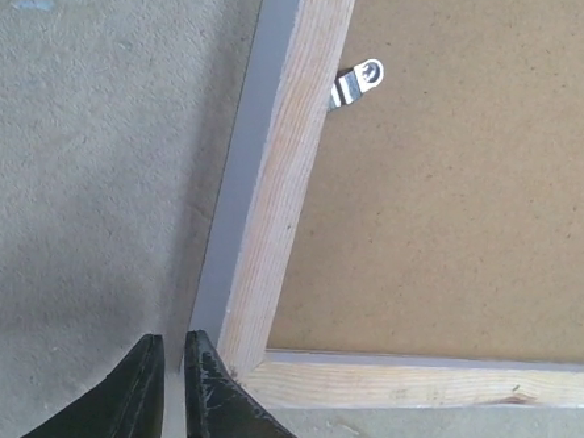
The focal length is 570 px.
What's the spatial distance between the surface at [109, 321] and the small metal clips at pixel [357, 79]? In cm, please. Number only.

9.7

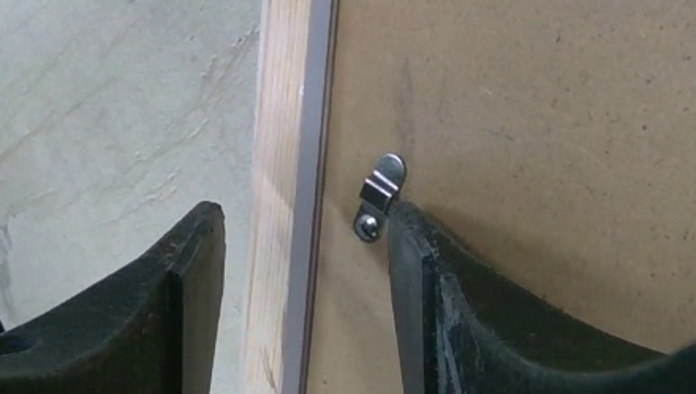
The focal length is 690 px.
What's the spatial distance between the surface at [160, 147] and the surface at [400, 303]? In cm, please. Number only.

11.8

